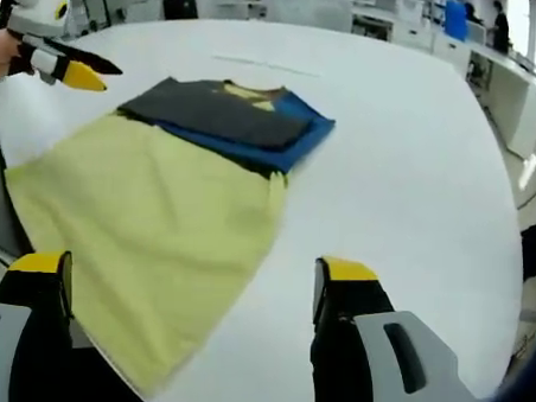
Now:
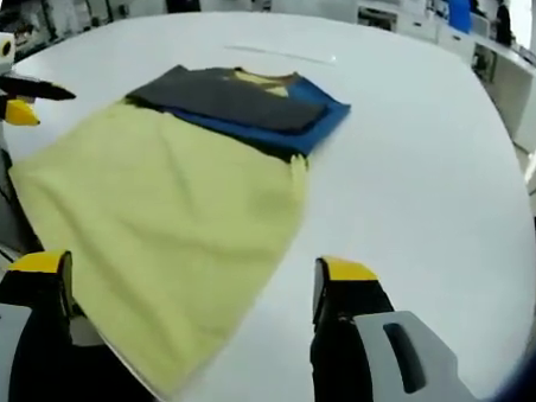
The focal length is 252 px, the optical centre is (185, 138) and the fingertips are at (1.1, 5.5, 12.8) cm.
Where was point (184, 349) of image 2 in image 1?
[162, 353]
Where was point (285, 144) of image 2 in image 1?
[266, 160]
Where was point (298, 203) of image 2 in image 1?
[274, 219]
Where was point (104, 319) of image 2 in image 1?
[92, 323]
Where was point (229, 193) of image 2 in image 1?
[209, 208]
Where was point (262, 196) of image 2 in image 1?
[241, 211]
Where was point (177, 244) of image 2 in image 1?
[158, 256]
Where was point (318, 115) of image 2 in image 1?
[301, 131]
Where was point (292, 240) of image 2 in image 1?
[266, 255]
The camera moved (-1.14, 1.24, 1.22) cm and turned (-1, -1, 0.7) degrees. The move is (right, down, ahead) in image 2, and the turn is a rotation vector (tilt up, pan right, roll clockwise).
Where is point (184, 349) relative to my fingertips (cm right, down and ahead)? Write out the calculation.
In image 1: (162, 353)
Lens distortion: too large to triangulate
Estimated depth: about 11.4 cm
Right of the camera: about -0.1 cm
Down from the camera: about 12.9 cm
From the fingertips = (right, down, depth) - fingertips = (-0.1, 12.9, 11.4) - (1.1, 5.5, 12.8) = (-1.2, 7.4, -1.4) cm
Between the fingers? no
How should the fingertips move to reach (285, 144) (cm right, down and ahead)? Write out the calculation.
In image 1: (266, 160)
Lens distortion: too large to triangulate
Estimated depth: about 24.3 cm
Right of the camera: about 10.2 cm
Down from the camera: about 0.6 cm
From the fingertips = (right, down, depth) - fingertips = (10.2, 0.6, 24.3) - (1.1, 5.5, 12.8) = (9.1, -4.9, 11.5) cm
Between the fingers? no
